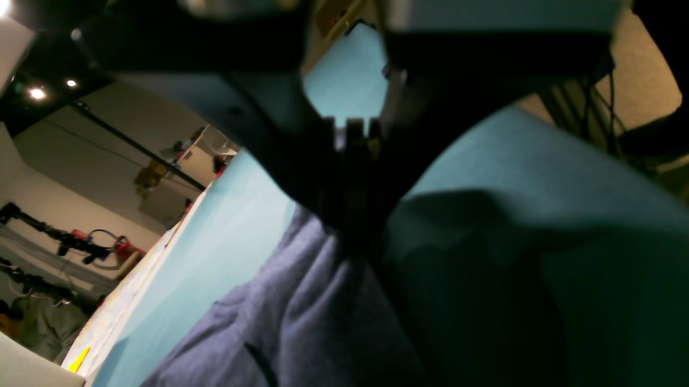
### Give me the depth of the spot at <93, 350>. In metres, please. Tell me briefly.
Around 0.68 m.

### Give me the depth of the spot at <442, 295>. In metres, please. Tell me briefly.
Around 0.11 m.

### Give me the depth of the spot at <240, 204>. In metres, please. Tell me briefly.
Around 0.47 m.

### Give me the depth of the spot at <35, 212>. In metres, please. Tell me briefly.
Around 3.24 m.

### Give me the depth of the spot at <27, 135>. In metres, please. Tell me briefly.
Around 3.53 m.

### Give me the depth of the spot at <126, 206>. In metres, please. Tell me briefly.
Around 4.10 m.

### Find the real distance, not the image one, between the spot at <126, 206> and the spot at <35, 212>. In metres, please. Tell me briefly.
~0.98 m

### How far into the scene is the spot at <148, 228>, counting from the camera (metres)? Tell me briefly.
Depth: 4.18 m.

